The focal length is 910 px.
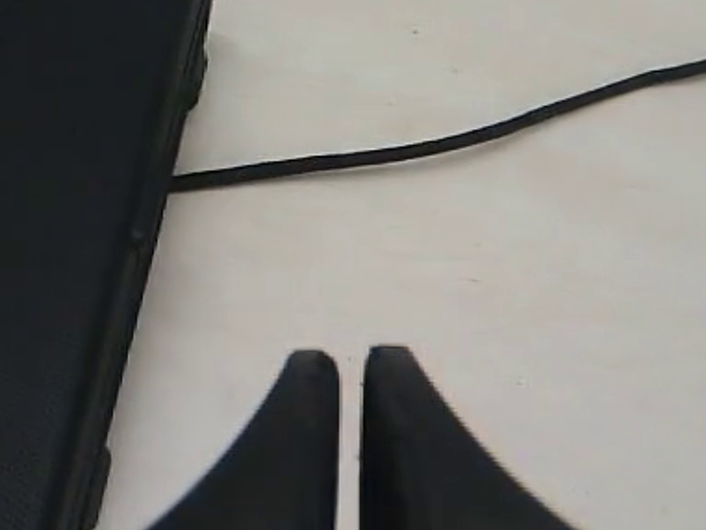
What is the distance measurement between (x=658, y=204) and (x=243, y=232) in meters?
0.194

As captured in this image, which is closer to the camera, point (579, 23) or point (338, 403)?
point (338, 403)

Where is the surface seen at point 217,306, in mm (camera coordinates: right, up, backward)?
(-54, -17, -364)

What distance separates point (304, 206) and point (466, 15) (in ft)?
0.506

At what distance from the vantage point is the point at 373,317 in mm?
374

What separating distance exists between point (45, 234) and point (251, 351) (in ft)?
0.310

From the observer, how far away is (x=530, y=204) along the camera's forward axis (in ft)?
1.371

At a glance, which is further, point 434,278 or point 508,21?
point 508,21

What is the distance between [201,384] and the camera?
34.6 centimetres

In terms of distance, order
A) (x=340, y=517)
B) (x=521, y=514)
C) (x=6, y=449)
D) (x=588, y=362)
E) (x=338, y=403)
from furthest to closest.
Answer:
(x=588, y=362) > (x=340, y=517) > (x=6, y=449) > (x=338, y=403) > (x=521, y=514)

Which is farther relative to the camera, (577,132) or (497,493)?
(577,132)

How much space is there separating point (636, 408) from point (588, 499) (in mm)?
46

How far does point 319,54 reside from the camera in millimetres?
444

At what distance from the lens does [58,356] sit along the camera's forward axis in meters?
0.281

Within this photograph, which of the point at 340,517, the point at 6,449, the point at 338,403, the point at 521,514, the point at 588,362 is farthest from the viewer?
the point at 588,362

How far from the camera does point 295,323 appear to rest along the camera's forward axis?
1.202 ft

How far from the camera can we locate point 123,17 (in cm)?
35.3

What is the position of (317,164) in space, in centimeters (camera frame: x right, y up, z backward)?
(-1.6, 4.5, -40.6)

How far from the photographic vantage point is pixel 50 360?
0.918 feet

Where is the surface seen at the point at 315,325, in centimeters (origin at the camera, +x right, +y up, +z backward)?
(-1.5, -2.4, -36.7)

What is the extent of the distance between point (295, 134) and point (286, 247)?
62 mm

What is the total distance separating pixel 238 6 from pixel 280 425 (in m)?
0.390

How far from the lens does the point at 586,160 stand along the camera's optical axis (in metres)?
0.437
